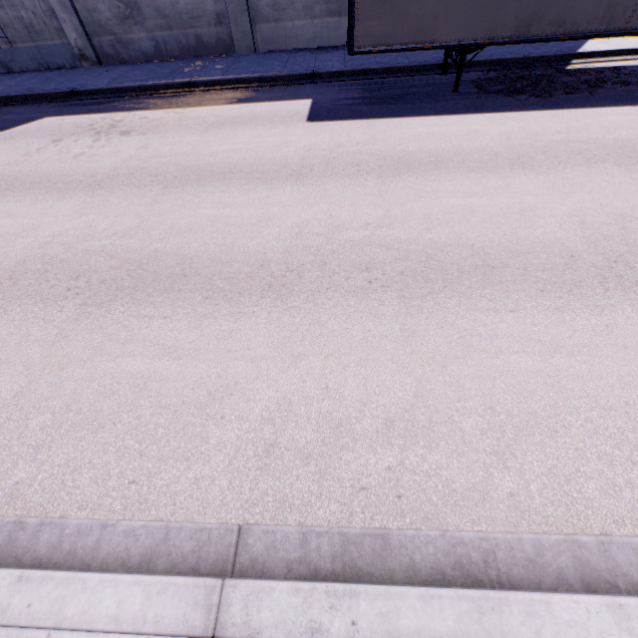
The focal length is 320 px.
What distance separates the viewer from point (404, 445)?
132 inches

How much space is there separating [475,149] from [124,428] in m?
9.05

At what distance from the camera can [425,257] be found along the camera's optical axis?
17.3 feet

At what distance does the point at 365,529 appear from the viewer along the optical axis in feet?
9.28

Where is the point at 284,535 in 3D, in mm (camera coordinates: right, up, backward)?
(-306, -1930, -2840)

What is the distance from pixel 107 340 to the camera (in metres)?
4.57

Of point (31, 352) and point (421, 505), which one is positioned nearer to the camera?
point (421, 505)

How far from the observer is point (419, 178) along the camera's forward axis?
22.9 feet

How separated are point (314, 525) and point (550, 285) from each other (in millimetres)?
4534

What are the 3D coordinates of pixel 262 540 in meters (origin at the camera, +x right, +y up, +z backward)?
(-0.50, -1.97, -2.83)

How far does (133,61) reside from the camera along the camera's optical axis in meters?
16.2

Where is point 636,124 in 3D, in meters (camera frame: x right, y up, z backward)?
(8.00, 4.91, -8.04)

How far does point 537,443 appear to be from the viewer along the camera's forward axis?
327 cm

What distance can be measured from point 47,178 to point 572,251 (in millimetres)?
11868

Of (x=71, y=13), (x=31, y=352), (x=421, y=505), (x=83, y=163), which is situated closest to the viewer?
(x=421, y=505)

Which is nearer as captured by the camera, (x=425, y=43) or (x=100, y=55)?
(x=425, y=43)

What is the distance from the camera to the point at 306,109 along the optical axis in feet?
34.4

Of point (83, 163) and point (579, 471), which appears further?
point (83, 163)

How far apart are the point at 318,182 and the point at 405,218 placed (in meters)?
2.31

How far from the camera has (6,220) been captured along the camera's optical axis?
7.02 m

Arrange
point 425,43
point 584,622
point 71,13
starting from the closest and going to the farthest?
point 584,622 → point 425,43 → point 71,13

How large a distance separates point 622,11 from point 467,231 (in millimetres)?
9437

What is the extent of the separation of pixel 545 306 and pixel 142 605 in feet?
17.9
